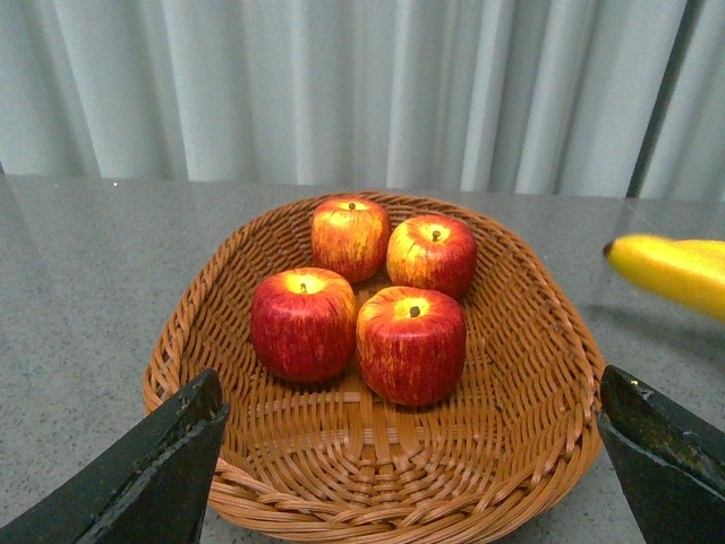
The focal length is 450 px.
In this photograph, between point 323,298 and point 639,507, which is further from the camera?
point 323,298

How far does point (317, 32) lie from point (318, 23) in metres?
0.010

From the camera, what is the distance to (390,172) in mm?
664

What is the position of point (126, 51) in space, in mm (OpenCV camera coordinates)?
(-323, -310, 612)

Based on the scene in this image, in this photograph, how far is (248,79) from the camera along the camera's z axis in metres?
0.636

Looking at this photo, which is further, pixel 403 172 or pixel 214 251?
pixel 403 172

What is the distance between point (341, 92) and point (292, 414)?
497mm

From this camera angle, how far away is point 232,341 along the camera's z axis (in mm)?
298

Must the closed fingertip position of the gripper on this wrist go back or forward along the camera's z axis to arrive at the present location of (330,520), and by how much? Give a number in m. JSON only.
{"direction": "forward", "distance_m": 0.057}

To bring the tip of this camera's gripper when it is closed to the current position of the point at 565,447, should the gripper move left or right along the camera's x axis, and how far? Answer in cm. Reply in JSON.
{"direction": "right", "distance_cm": 7.4}

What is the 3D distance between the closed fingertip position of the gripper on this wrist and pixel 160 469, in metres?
0.052

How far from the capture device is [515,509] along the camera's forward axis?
159 millimetres

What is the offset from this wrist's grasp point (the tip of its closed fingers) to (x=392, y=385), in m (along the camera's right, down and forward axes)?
(0.008, 0.040, 0.156)

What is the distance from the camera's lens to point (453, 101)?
632 millimetres

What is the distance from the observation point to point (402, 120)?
0.620 m

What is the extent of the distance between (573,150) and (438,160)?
0.196 meters

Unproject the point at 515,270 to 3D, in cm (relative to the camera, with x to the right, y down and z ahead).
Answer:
(11.4, -0.6, 33.6)

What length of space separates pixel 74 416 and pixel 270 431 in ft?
0.428

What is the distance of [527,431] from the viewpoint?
24.2 cm

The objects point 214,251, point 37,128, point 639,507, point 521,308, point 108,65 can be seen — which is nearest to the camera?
point 639,507

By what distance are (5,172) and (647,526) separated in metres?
0.875

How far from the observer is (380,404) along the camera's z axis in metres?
0.279

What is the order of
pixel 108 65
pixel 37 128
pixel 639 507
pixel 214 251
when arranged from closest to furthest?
pixel 639 507
pixel 214 251
pixel 108 65
pixel 37 128

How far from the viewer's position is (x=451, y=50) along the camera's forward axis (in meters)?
0.603

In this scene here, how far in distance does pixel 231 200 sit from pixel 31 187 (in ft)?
1.006

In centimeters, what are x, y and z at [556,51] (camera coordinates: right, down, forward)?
(24.6, -28.7, 56.6)

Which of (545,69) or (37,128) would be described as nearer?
(545,69)
